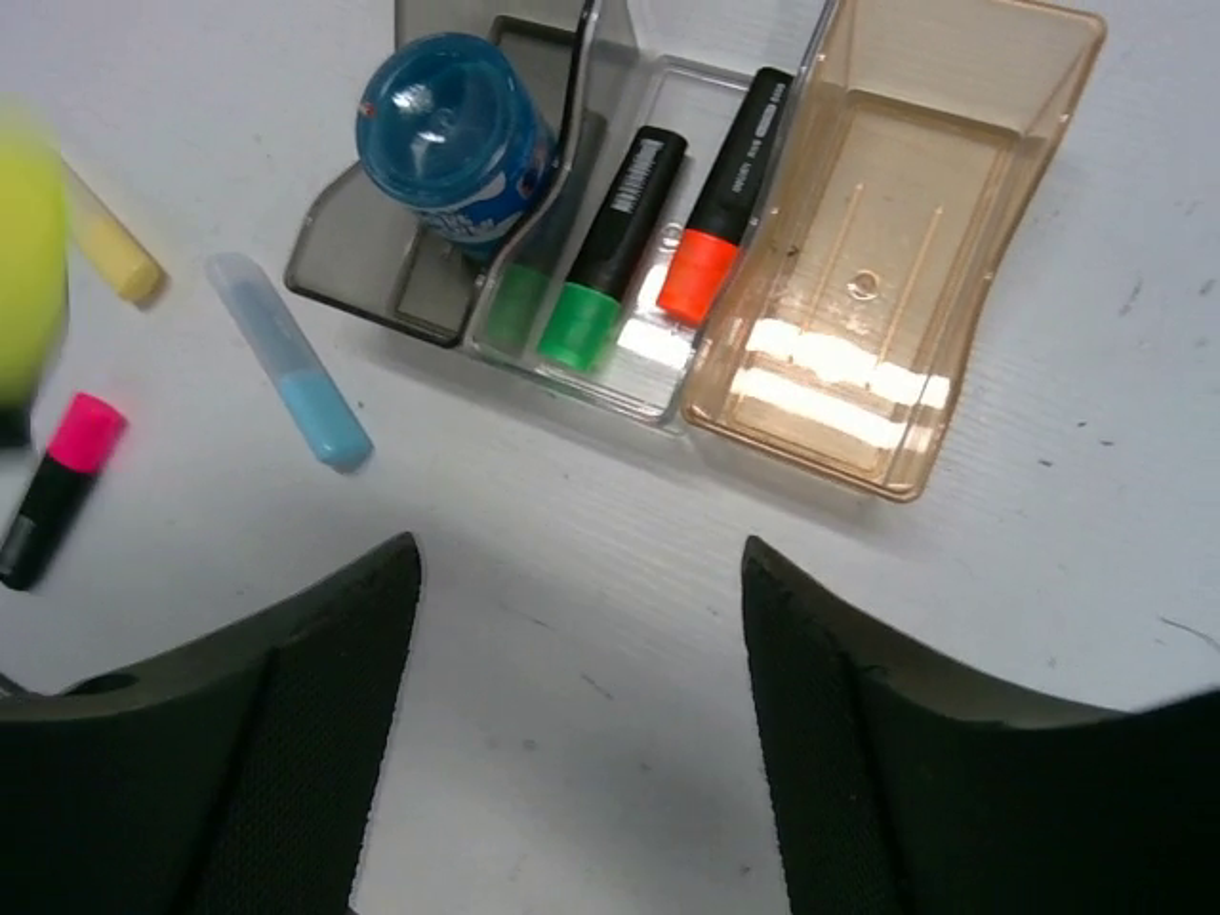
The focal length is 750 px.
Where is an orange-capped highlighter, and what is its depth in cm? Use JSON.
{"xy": [717, 223], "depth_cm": 29.1}
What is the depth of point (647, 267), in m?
0.32
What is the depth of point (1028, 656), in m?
0.28
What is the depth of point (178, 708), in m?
0.07
